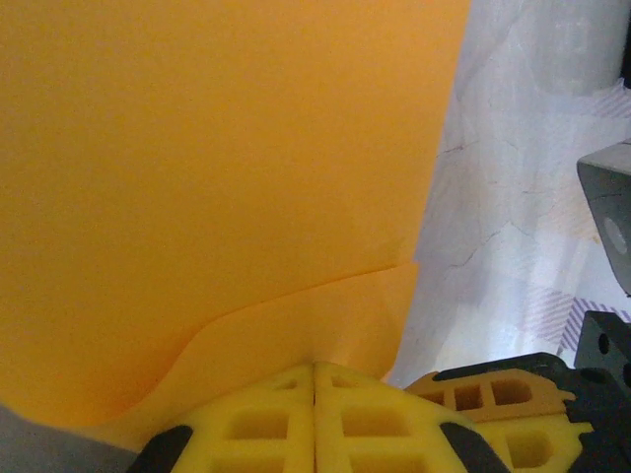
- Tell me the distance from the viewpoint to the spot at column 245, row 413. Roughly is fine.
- 7 centimetres
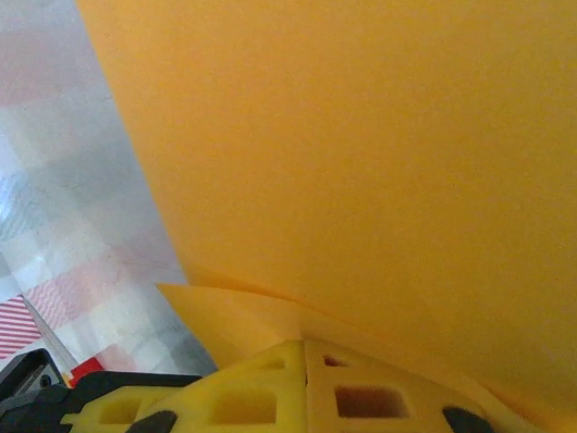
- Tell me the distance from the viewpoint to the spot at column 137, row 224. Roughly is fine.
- 14 centimetres
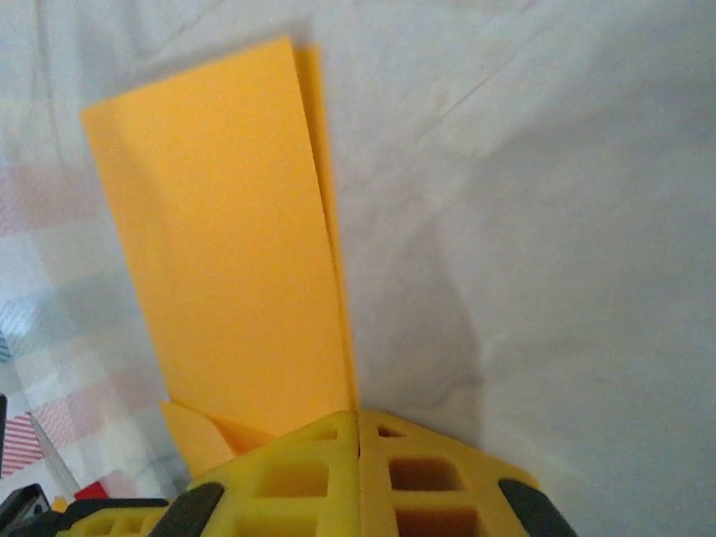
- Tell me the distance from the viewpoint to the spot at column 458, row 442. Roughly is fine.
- 7 centimetres
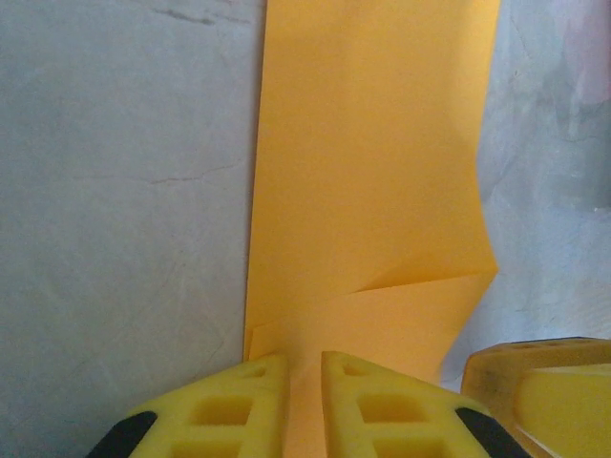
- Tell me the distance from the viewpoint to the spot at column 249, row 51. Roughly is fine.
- 7 centimetres
